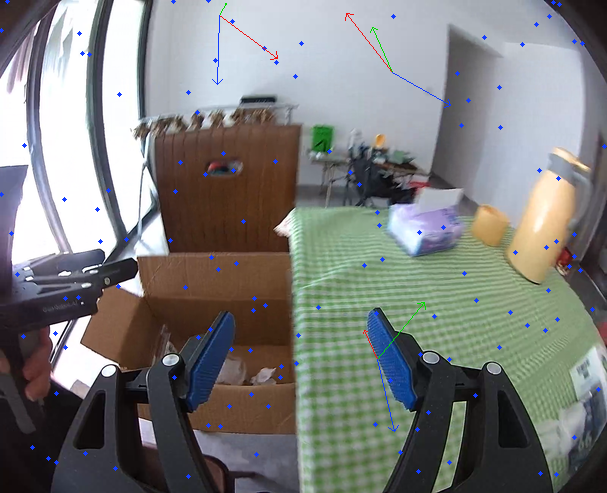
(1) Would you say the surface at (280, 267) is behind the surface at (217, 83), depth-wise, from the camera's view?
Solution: no
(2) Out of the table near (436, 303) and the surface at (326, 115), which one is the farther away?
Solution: surface at (326, 115)
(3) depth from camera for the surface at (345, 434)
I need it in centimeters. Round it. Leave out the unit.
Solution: 16
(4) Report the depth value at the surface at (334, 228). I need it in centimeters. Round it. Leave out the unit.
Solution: 45
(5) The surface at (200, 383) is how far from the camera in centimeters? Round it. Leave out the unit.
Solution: 7
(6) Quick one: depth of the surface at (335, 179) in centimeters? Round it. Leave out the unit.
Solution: 226
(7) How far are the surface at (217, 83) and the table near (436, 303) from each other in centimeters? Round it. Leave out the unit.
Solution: 246
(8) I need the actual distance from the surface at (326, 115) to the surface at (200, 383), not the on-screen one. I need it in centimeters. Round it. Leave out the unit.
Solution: 244
